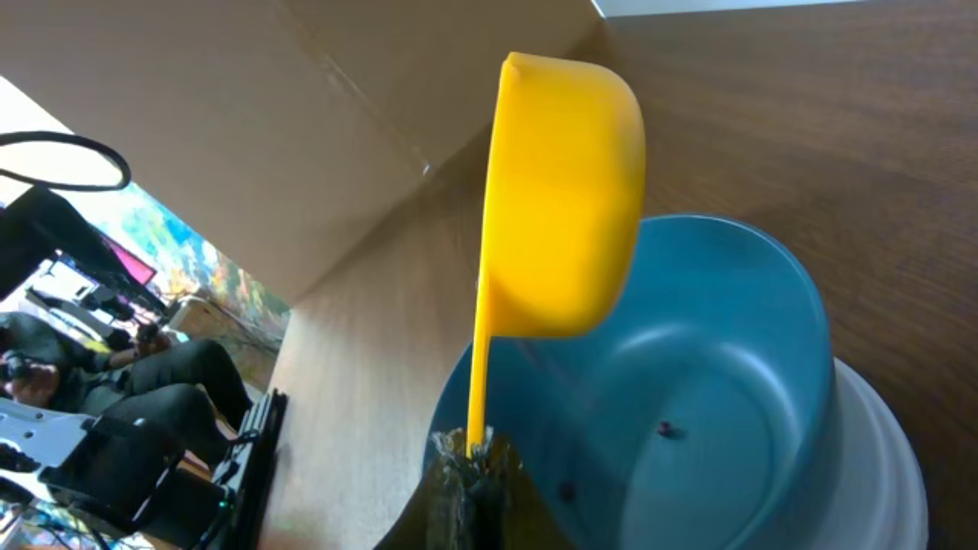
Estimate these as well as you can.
Operator: Is the yellow plastic scoop on the gripper's line, within 2 centimeters? Answer yes or no.
Robot: no
Operator: Does the blue bowl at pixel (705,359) sit on the left-hand side of the gripper in this picture? Answer yes or no.
Robot: no
Operator: Along the viewing direction, how far away is the yellow plastic scoop?
Robot: around 9.8 centimeters
Operator: Distance from the jaw tips to the blue bowl along the approach axis?
Robot: around 12.3 centimeters
